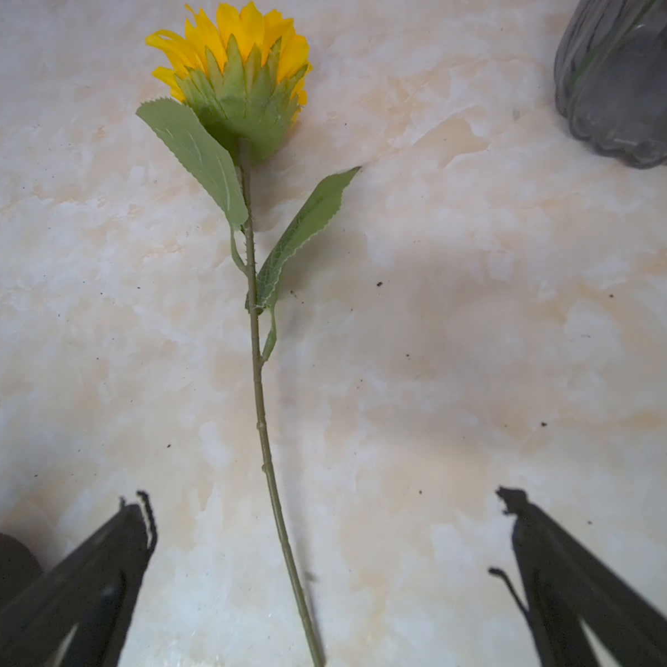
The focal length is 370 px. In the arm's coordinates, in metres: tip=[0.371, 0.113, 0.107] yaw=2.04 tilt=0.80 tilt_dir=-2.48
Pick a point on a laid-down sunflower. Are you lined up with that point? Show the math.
Laid-down sunflower: at (238, 65)
Where the gripper would land, going straight down: (368, 495)
Gap right in the image ≈ -0.051 m
Gap up in the image ≈ 0.181 m
Image right, in the arm's axes = (cos(yaw), sin(yaw)) = (cos(2.04), sin(2.04)) = (-0.452, 0.892)
Image up, in the arm's axes = (-sin(yaw), cos(yaw)) = (-0.892, -0.452)
Move = gap right · image right + gap up · image up = -0.051 · (-0.452, 0.892) + 0.181 · (-0.892, -0.452) = (-0.138, -0.127) m
Target = tip + move = (0.371, 0.113) + (-0.138, -0.127) = (0.233, -0.014) m
Length of the move = √((-0.138)² + (-0.127)²) = 0.188 m
Lined up (within 0.02 m)? 0.188 ≥ 0.02, so no
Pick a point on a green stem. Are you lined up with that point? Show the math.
Green stem: at (246, 149)
Where the gripper would land, going straight down: (368, 495)
Gap right in the image ≈ -0.060 m
Gap up in the image ≈ 0.167 m
Image right, in the arm's axes = (cos(yaw), sin(yaw)) = (cos(2.04), sin(2.04)) = (-0.452, 0.892)
Image up, in the arm's axes = (-sin(yaw), cos(yaw)) = (-0.892, -0.452)
Move = gap right · image right + gap up · image up = -0.060 · (-0.452, 0.892) + 0.167 · (-0.892, -0.452) = (-0.122, -0.129) m
Target = tip + move = (0.371, 0.113) + (-0.122, -0.129) = (0.249, -0.016) m
Length of the move = √((-0.122)² + (-0.129)²) = 0.178 m
Lined up (within 0.02 m)? 0.178 ≥ 0.02, so no
